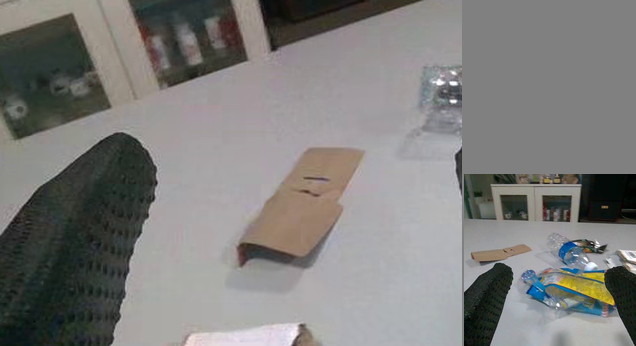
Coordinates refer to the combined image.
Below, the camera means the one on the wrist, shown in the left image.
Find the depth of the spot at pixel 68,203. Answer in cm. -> 7.6cm
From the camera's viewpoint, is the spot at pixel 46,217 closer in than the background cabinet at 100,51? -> yep
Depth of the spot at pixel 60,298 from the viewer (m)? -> 0.068m
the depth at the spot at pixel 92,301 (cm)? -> 7.6cm
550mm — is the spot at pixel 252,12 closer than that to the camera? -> nope
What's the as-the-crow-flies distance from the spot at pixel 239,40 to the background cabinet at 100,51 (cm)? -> 32.1cm
